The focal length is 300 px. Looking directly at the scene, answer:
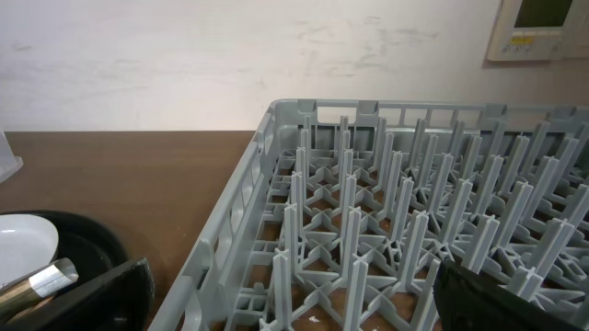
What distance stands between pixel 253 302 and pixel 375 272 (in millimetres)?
122

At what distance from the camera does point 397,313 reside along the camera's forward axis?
263mm

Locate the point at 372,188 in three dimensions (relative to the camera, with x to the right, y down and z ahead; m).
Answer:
(0.112, 0.032, 0.416)

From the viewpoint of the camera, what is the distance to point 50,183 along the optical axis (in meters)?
0.466

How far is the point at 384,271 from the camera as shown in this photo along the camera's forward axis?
0.297 meters

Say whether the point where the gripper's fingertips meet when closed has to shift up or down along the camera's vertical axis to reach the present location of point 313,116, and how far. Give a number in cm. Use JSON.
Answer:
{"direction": "up", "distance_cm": 11.2}

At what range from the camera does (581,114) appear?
43.9 centimetres

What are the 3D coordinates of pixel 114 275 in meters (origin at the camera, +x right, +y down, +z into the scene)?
(-0.046, 0.029, 0.077)

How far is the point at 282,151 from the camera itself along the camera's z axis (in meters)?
0.490

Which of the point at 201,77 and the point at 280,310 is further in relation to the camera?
the point at 201,77

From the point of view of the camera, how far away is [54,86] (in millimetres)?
596

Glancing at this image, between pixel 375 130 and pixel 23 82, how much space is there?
0.690 m

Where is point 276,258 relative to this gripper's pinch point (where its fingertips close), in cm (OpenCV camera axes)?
(-1.0, 2.9, 10.6)

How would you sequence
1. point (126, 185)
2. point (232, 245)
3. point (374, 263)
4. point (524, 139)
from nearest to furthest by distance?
point (232, 245)
point (374, 263)
point (524, 139)
point (126, 185)

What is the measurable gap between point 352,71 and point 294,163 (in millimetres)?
230

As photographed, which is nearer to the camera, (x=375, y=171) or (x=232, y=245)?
(x=232, y=245)

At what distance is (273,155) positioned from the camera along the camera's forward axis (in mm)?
446

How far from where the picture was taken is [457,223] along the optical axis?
0.991 feet

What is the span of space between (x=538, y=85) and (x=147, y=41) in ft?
2.467

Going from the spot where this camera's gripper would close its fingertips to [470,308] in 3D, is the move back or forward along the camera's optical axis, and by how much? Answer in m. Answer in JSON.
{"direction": "back", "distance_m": 0.019}

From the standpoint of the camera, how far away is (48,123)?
2.082 feet

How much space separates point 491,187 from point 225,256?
0.310 m

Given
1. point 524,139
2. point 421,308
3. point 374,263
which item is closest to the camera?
point 421,308

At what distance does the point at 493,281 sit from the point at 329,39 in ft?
1.473

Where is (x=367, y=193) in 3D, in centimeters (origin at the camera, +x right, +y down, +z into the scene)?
(10.0, 3.8, 39.3)

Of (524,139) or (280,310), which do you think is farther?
(524,139)

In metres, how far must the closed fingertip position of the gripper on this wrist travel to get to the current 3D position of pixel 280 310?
0.151
